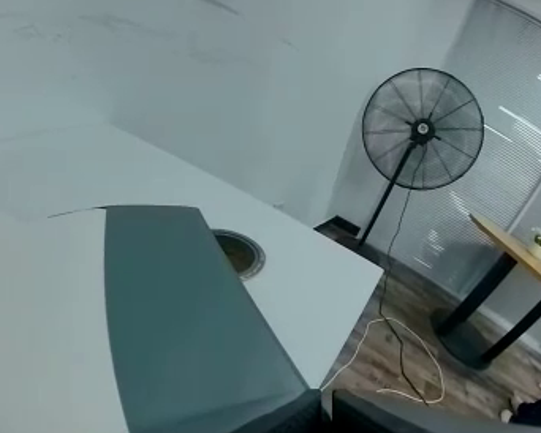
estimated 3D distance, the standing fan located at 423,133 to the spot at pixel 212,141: 4 ft
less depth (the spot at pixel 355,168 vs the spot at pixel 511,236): the spot at pixel 511,236
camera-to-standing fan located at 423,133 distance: 5 ft
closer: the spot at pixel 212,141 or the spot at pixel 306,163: the spot at pixel 212,141
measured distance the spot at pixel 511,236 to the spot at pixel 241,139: 6 ft
